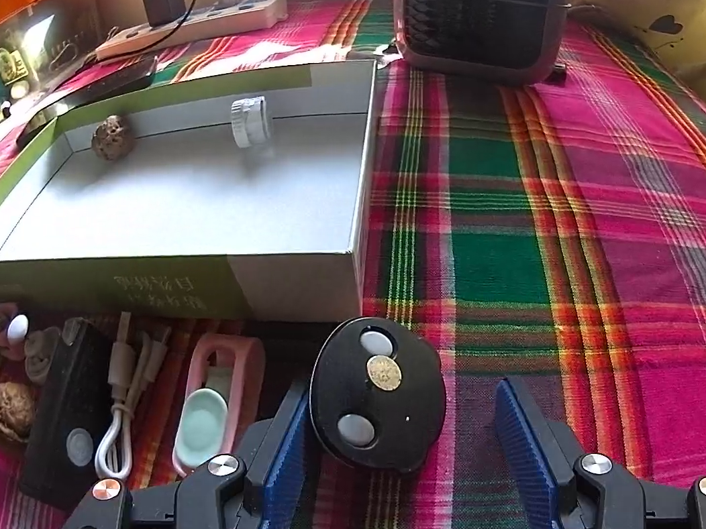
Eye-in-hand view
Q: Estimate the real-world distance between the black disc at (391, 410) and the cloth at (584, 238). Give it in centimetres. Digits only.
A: 11.7
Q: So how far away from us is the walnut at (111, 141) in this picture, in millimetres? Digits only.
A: 196
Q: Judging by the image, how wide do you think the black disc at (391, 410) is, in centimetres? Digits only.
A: 3.7
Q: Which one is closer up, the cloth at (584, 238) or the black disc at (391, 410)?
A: black disc
